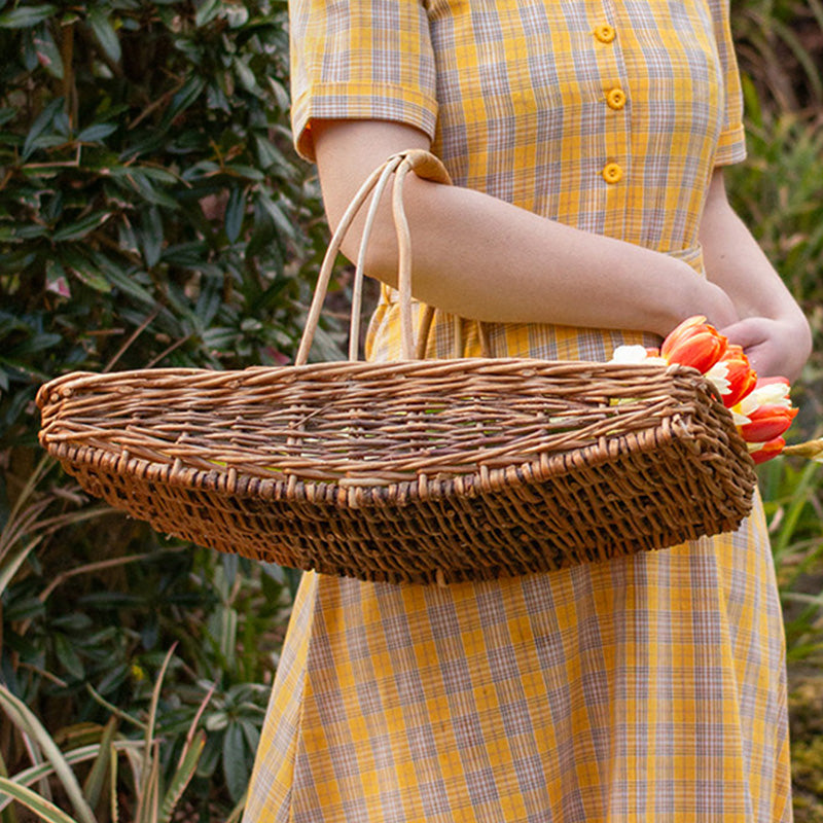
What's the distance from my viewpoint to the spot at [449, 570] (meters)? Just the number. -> 1.28
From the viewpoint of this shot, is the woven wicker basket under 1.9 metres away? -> Yes
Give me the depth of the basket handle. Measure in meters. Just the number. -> 1.22
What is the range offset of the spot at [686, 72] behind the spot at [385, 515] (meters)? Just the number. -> 0.24
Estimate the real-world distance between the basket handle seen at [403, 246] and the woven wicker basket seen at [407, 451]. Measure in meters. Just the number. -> 0.18
